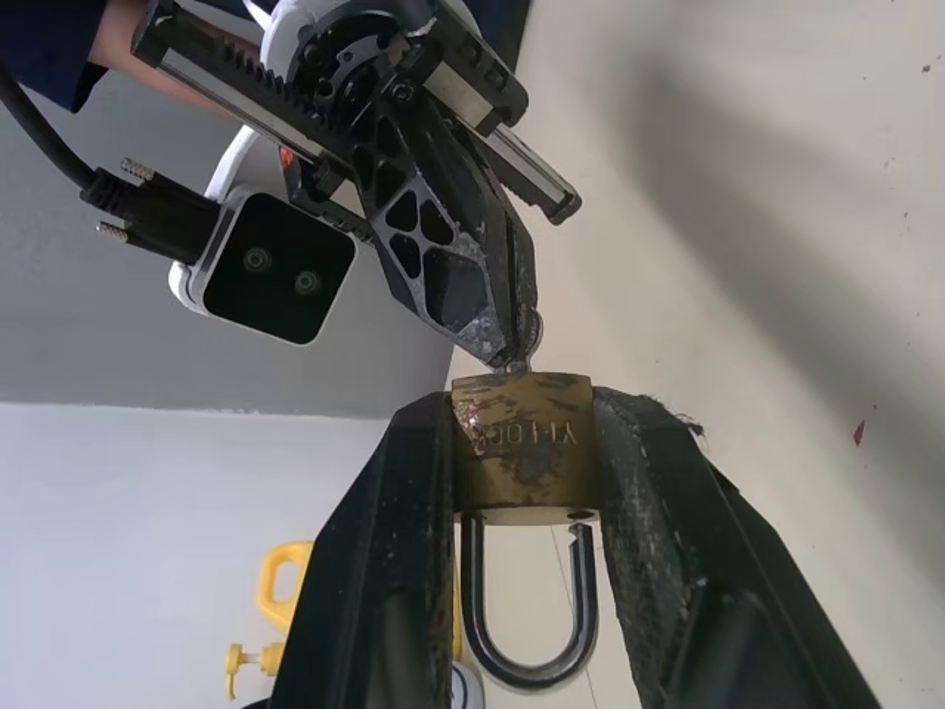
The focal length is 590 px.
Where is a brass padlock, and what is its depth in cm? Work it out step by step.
Location: (526, 471)
Endpoints: (459, 450), (595, 446)
Size in pixels = √((595 - 459)² + (450 - 446)²) = 136 px
Physical size ≈ 2.1 cm
Depth = focal length × physical size / size in pixels = 590 × 2.1 / 136 = 9.1 cm
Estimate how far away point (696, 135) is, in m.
0.25
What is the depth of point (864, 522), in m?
0.15
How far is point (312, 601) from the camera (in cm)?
6.1
